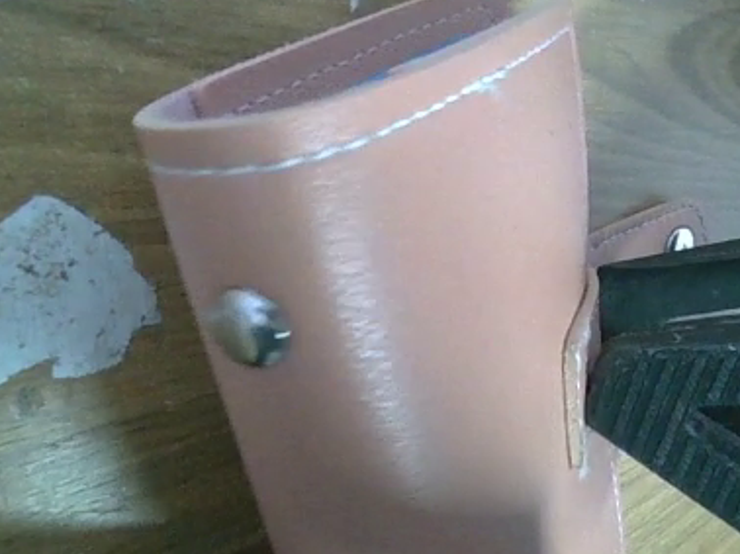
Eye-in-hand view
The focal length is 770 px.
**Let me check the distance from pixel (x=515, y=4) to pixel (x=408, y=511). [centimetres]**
~7.8 cm

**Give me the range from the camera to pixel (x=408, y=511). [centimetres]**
~8.0 cm

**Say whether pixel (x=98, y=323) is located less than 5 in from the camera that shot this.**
yes

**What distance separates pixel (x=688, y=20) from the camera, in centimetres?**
~15.6 cm

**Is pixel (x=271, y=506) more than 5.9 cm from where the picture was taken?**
yes

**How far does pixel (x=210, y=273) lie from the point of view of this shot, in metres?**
~0.069 m

